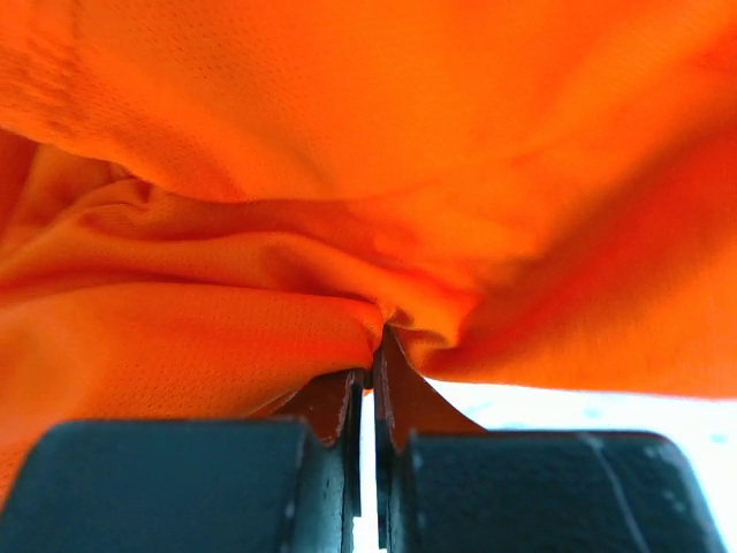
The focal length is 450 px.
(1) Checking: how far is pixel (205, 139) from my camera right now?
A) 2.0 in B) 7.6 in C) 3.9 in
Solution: C)
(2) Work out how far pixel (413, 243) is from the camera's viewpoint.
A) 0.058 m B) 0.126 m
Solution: B)
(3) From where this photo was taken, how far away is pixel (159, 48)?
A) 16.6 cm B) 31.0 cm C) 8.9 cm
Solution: C)
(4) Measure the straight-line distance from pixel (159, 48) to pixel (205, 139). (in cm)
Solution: 1.9 cm.
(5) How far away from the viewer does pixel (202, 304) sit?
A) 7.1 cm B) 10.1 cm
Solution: B)
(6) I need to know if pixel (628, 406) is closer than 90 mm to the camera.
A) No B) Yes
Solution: A)
